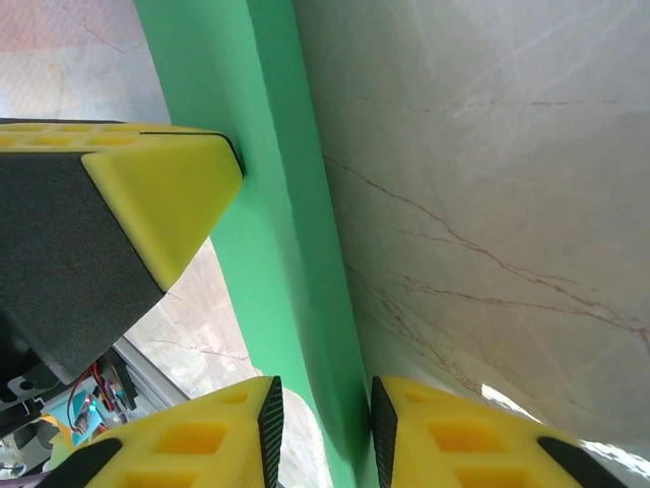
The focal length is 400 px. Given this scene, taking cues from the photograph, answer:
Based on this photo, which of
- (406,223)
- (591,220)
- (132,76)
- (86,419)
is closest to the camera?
(591,220)

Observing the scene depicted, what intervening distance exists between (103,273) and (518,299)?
0.284 feet

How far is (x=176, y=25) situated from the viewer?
11.1cm

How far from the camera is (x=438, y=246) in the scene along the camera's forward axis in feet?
0.269

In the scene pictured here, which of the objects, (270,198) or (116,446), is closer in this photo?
(116,446)

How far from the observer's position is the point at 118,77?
0.150 metres

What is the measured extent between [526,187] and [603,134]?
13mm

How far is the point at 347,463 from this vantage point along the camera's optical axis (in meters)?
0.098

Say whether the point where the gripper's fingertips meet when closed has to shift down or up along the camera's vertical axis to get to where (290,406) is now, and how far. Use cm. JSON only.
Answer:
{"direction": "down", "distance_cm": 3.0}

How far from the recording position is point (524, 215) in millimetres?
67

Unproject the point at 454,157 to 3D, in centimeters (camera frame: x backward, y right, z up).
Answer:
(-7.2, 2.4, 1.6)

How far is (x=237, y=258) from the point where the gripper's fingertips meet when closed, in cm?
6.2

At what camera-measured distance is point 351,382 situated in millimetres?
95

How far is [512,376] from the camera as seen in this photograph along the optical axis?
0.269 feet

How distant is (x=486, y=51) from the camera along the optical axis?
6.1cm

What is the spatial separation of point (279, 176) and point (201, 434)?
52 mm

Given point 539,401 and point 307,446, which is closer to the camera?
point 539,401

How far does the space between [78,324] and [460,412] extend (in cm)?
8.3

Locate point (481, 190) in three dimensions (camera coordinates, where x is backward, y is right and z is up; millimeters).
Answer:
(-71, 29, 10)

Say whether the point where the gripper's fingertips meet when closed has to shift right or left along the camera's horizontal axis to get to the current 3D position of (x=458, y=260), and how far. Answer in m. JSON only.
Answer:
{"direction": "right", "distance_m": 0.026}

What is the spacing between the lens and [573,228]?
6.3cm

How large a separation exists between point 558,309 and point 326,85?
0.063 m

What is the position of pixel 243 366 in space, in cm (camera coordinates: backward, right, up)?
(-18.0, -3.5, -5.5)

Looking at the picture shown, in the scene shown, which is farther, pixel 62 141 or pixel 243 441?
pixel 62 141

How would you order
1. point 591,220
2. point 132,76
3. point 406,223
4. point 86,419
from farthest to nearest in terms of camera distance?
point 86,419 → point 132,76 → point 406,223 → point 591,220

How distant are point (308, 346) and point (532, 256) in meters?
0.052

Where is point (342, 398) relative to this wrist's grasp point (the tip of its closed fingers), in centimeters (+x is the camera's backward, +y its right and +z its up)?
(-0.1, 0.4, -0.1)
